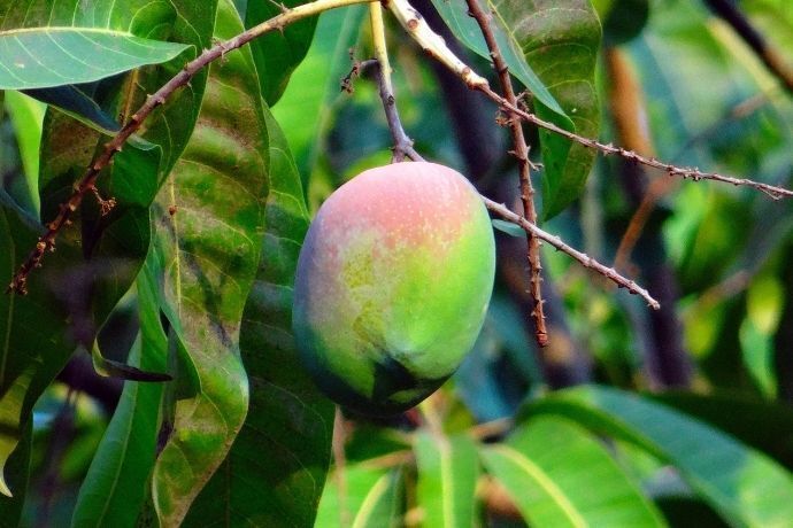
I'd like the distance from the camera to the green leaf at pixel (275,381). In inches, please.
35.5 inches, roughly.
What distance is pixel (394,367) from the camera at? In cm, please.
75.3 centimetres or so.
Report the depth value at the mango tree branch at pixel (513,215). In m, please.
It's about 0.797 metres away.
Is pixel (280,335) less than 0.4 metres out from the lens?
no
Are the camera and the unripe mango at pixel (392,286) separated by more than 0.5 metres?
yes
